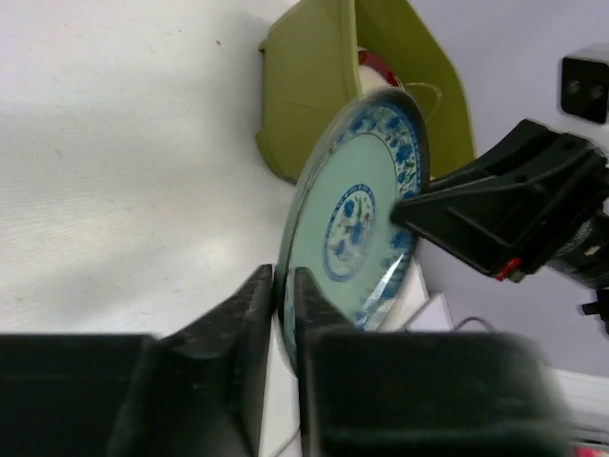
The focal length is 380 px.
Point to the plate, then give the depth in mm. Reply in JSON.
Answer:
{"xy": [357, 210], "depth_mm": 209}

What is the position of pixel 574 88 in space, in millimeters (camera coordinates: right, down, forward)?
(186, -97, 248)

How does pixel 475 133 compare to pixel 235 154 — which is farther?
pixel 475 133

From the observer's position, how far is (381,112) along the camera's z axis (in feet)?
0.620

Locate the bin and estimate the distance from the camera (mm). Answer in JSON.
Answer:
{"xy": [314, 86], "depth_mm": 404}

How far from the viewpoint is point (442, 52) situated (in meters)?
0.611

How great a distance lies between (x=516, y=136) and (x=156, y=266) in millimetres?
312

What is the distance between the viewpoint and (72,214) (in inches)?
11.81

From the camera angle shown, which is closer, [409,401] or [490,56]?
[409,401]

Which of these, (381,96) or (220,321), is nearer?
(220,321)

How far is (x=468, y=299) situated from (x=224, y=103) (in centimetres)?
64.5

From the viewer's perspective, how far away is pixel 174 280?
35.7cm

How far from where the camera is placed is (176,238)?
0.367m

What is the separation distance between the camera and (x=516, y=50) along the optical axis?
2.103 feet

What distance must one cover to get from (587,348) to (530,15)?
0.604m

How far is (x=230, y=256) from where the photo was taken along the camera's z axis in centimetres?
41.3

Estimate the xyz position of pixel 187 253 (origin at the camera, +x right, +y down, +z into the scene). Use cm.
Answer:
(-10.9, 2.2, 37.3)

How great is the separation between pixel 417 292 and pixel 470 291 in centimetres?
13.4

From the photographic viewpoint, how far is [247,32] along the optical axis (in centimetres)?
50.6
